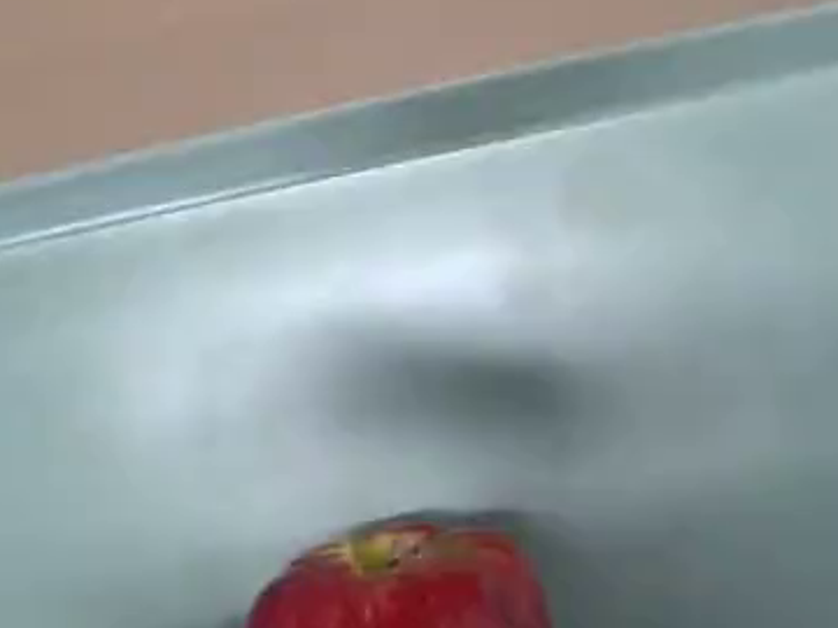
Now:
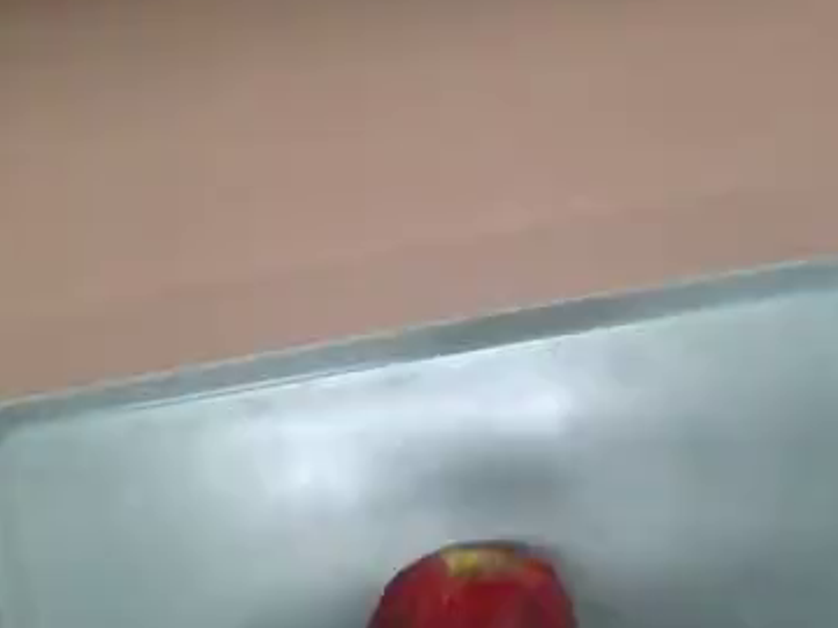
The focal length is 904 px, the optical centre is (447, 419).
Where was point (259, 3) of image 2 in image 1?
out of view
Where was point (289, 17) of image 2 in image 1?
out of view
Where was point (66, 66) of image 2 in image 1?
out of view
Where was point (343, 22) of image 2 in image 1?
out of view
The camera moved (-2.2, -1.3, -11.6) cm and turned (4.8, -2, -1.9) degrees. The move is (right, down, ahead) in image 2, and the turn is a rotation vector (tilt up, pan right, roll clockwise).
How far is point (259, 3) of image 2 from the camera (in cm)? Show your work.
Same point in image 1: out of view, so can't triangulate
Depth by eye ≈ 32.7 cm
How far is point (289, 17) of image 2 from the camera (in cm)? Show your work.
Same point in image 1: out of view, so can't triangulate
Depth by eye ≈ 32.6 cm
